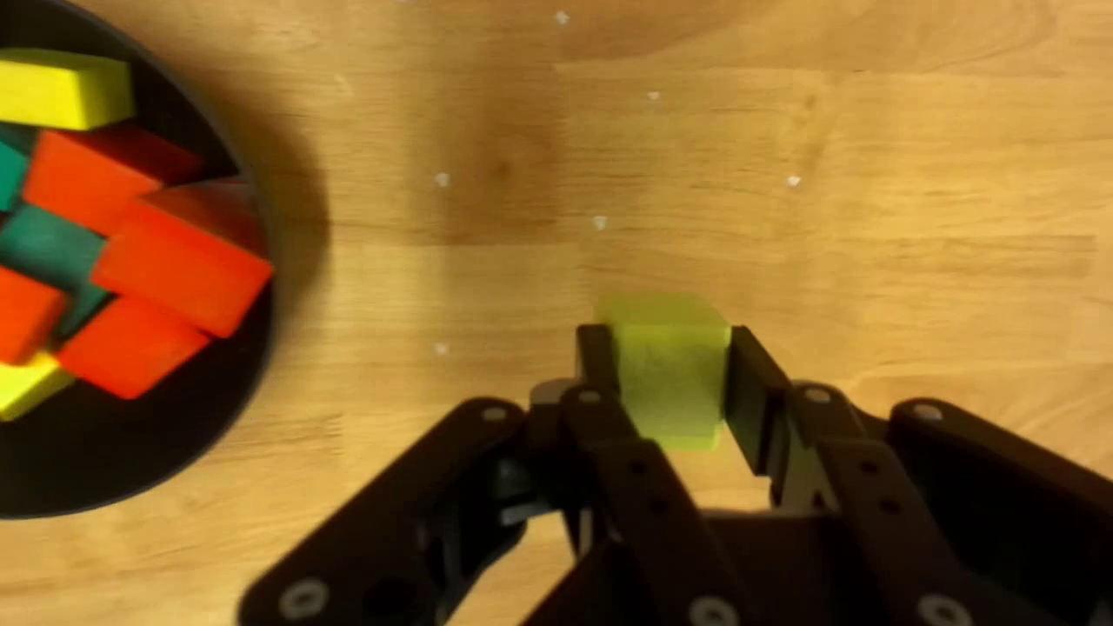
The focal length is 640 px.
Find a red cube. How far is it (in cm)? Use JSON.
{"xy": [136, 342], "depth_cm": 23.1}
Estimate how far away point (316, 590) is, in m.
0.078
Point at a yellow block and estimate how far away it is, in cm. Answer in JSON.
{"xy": [63, 88], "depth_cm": 19.6}
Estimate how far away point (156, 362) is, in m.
0.238
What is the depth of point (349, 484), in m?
0.309
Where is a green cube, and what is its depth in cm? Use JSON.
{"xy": [670, 331], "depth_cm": 15.7}
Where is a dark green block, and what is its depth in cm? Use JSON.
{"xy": [48, 249], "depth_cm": 22.3}
